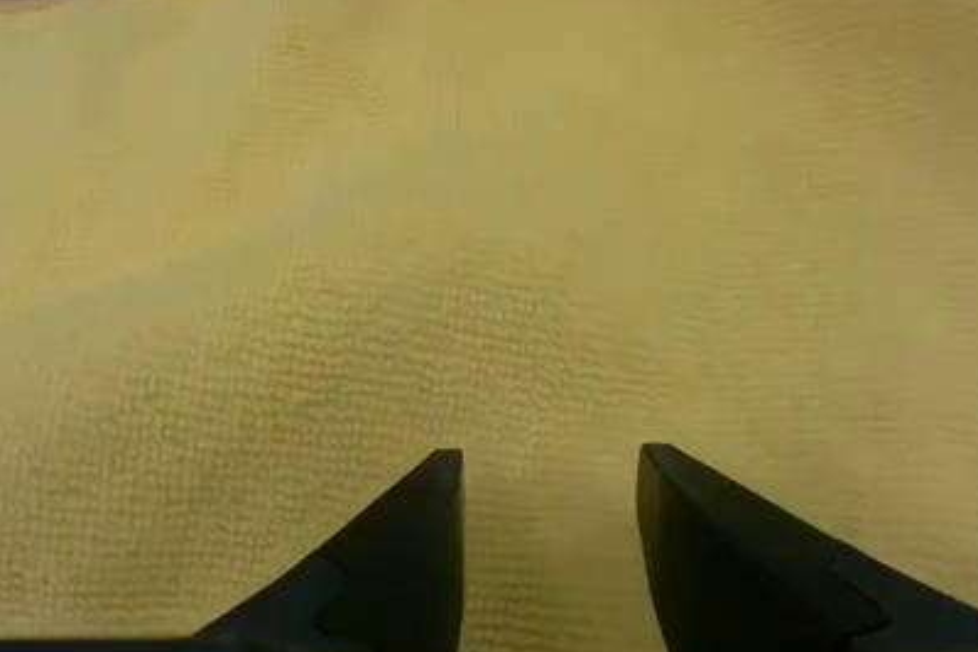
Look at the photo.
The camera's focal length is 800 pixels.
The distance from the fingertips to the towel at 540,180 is 2.2 in.
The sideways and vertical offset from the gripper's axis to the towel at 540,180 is 0.1 in right and 1.4 in up.
